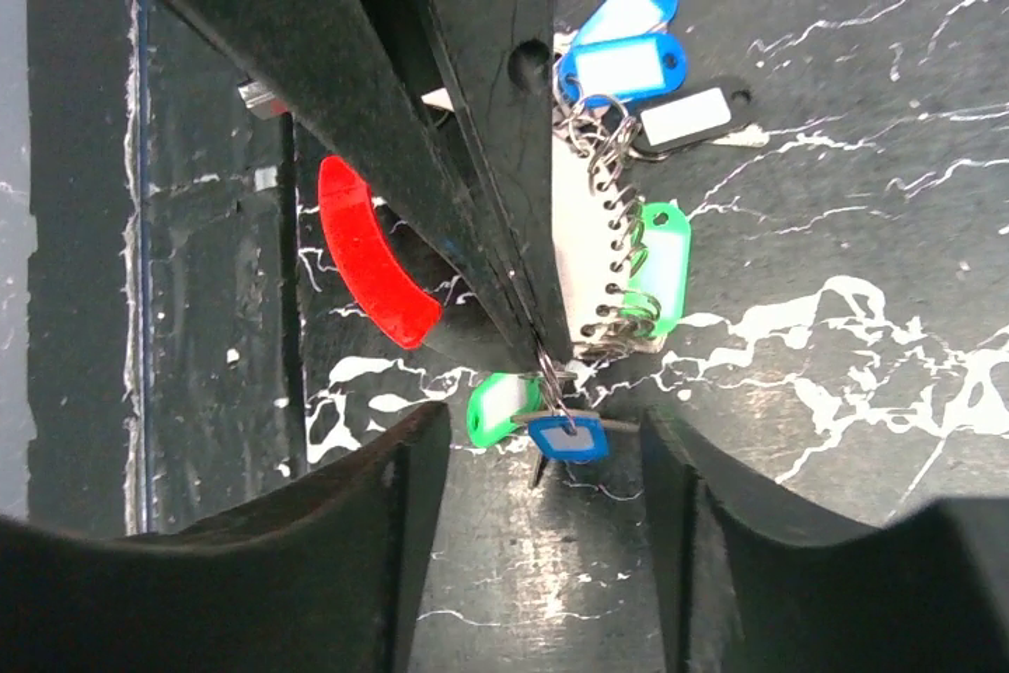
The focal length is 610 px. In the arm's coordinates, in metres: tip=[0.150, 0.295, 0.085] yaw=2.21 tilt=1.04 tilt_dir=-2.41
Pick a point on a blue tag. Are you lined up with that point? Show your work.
Blue tag: pixel (632, 69)
Where the gripper would land if lowered vertically: (563, 418)
Gap right in the image: about 0.023 m
Gap up in the image: about 0.124 m
Image right, in the arm's axes = (cos(yaw), sin(yaw)) = (cos(2.21), sin(2.21)) = (-0.597, 0.803)
Image up, in the arm's axes = (-sin(yaw), cos(yaw)) = (-0.803, -0.597)
Move = gap right * image right + gap up * image up = 0.023 * (-0.597, 0.803) + 0.124 * (-0.803, -0.597) = (-0.113, -0.056) m
Target = tip + move = (0.150, 0.295) + (-0.113, -0.056) = (0.037, 0.239) m
Distance to move = sqrt((-0.113)^2 + (-0.056)^2) = 0.126 m
Lined up (within 0.02 m)? 0.126 >= 0.02, so no
